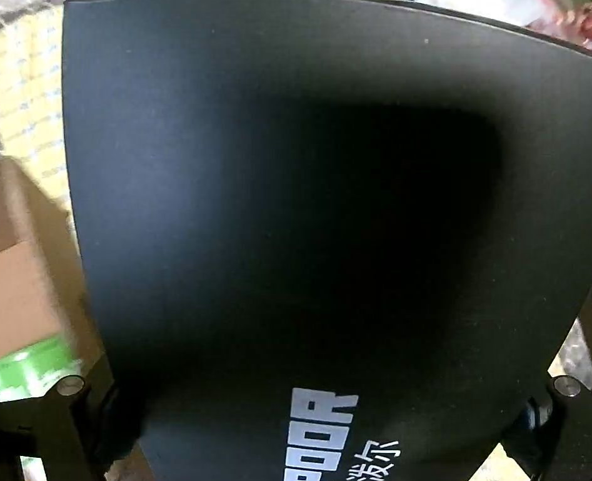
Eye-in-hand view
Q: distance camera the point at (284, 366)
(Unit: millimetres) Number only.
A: 70
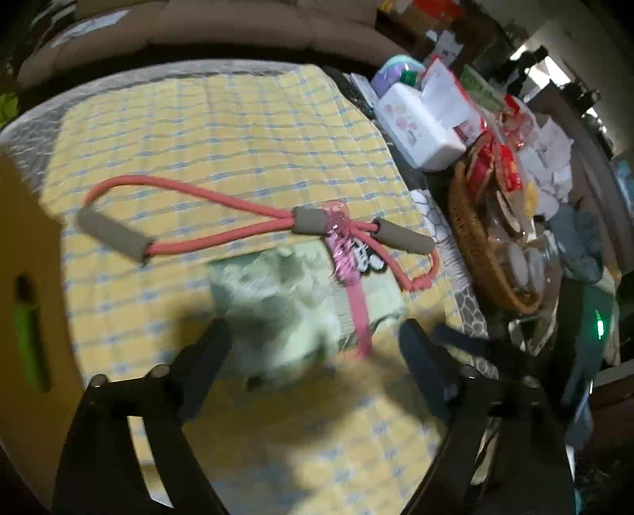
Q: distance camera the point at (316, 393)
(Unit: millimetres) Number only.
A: 198
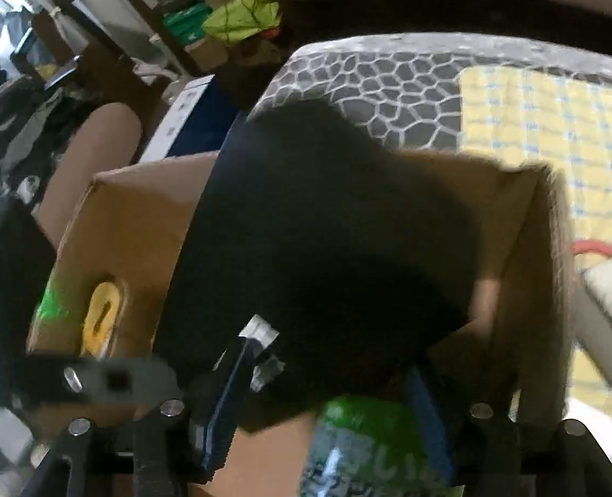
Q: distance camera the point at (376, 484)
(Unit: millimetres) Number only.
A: 116
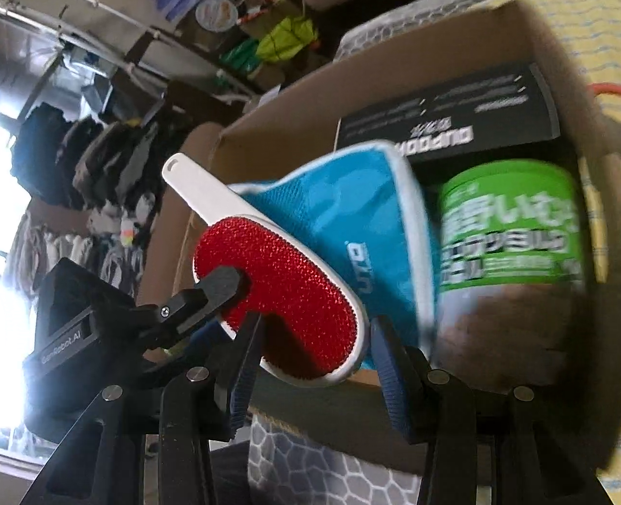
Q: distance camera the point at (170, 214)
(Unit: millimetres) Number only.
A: 752
